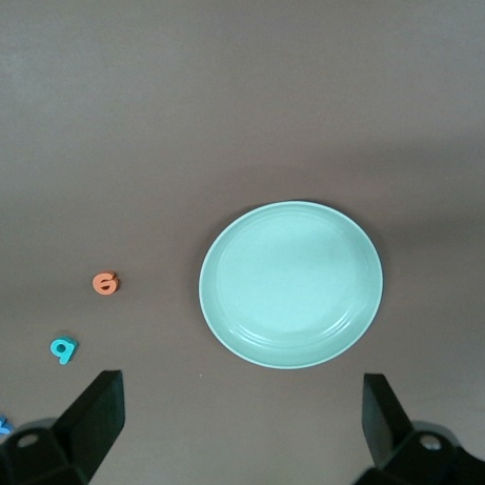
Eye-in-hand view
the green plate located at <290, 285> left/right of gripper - right
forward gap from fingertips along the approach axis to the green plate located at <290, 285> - 29 centimeters
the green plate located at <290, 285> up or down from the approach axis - down
